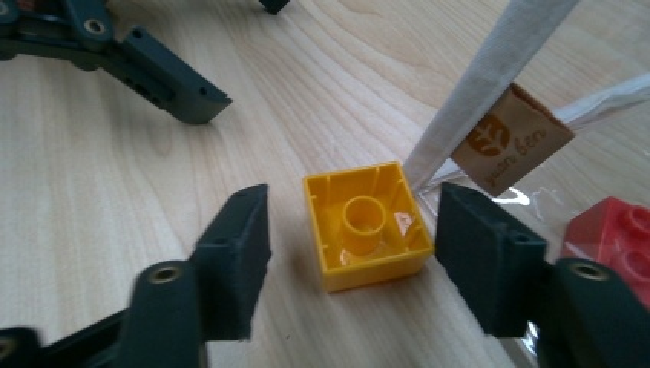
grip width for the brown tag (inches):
0.7
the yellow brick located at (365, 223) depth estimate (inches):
3.9
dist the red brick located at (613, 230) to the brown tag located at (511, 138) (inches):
1.9
